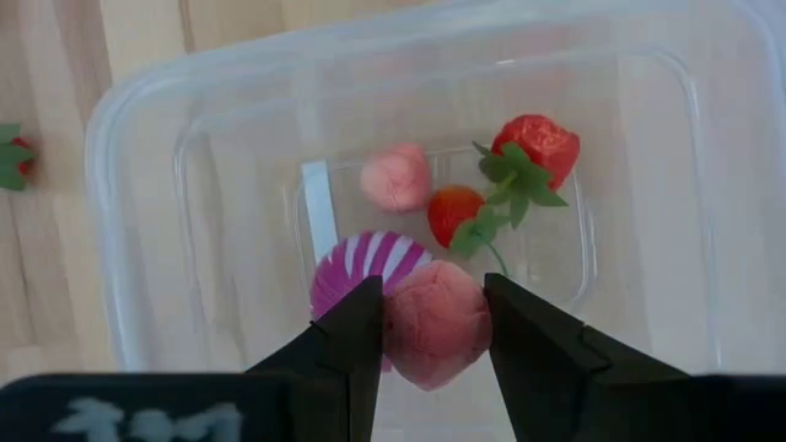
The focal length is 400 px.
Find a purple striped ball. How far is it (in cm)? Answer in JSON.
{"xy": [356, 267], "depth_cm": 14.3}
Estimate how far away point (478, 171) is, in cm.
17.5
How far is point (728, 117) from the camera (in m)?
0.159
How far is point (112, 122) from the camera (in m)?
0.104
